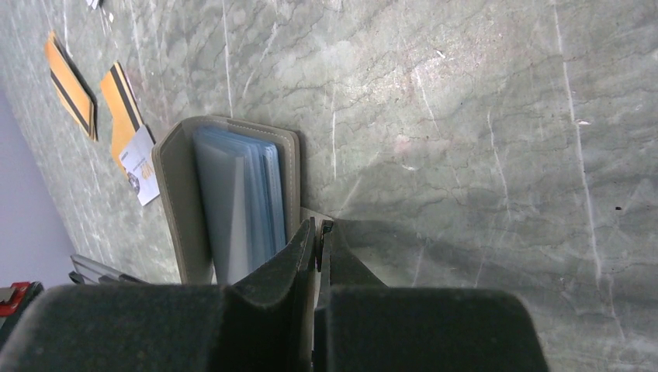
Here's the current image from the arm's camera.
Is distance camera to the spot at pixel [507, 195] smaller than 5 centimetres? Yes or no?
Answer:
No.
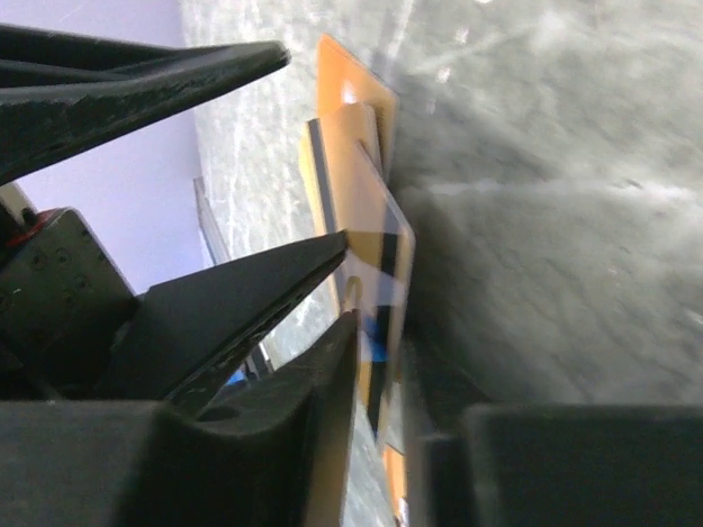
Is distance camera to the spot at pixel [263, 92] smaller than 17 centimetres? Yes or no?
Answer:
No.
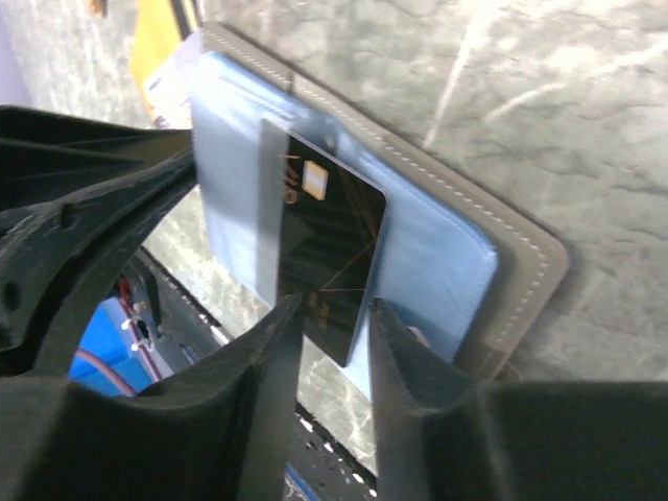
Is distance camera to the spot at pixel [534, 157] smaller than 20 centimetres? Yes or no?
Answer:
Yes.
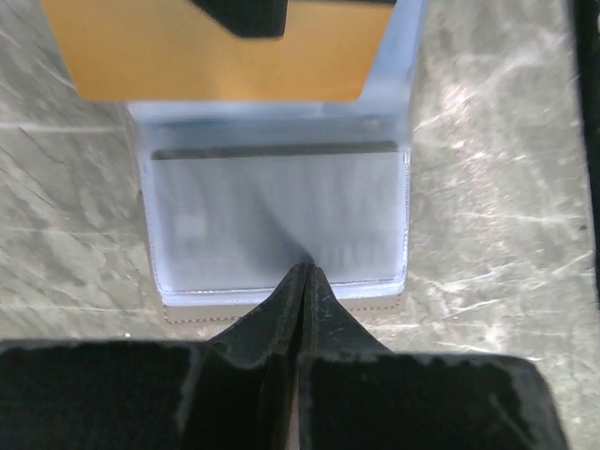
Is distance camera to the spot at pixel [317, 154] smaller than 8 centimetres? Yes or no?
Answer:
No.
